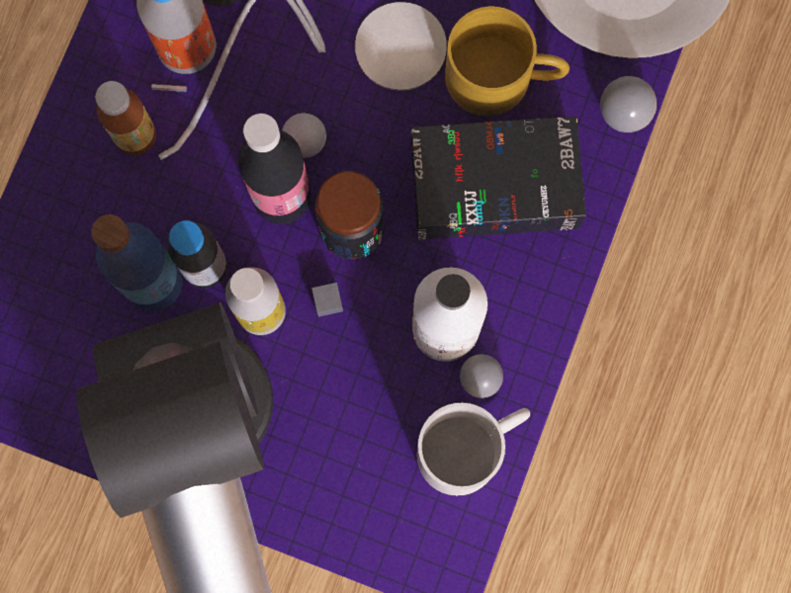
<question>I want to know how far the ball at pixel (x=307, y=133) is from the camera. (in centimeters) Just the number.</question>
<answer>147</answer>
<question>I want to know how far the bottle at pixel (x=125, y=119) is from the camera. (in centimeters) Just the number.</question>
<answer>141</answer>
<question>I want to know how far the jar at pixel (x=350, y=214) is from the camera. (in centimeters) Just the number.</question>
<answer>138</answer>
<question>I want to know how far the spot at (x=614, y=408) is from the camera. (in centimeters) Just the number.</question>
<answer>228</answer>
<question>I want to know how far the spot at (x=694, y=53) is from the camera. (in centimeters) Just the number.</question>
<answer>238</answer>
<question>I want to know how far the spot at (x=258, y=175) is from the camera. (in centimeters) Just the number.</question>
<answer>135</answer>
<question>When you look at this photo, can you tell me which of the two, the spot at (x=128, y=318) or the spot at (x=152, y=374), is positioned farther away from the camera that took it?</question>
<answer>spot at (x=128, y=318)</answer>
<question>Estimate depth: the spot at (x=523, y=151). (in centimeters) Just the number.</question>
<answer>145</answer>
